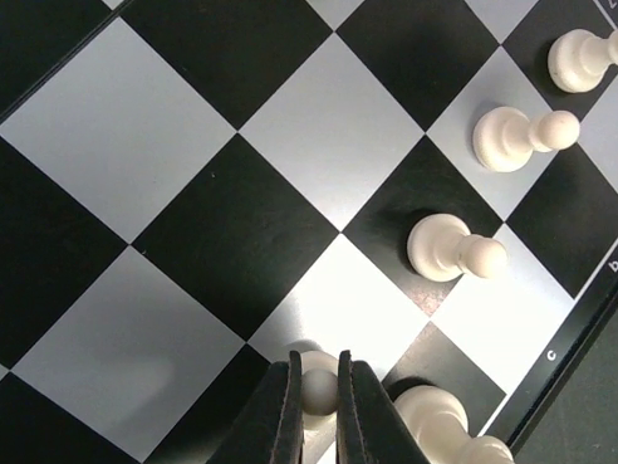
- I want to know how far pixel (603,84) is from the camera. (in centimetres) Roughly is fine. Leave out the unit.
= 13
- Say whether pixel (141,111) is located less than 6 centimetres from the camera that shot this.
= no
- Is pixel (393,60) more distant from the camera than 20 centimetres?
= no
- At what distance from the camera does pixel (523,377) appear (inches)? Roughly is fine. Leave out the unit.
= 5
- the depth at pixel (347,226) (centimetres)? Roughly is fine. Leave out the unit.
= 11
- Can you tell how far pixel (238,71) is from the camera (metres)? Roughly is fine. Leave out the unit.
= 0.10
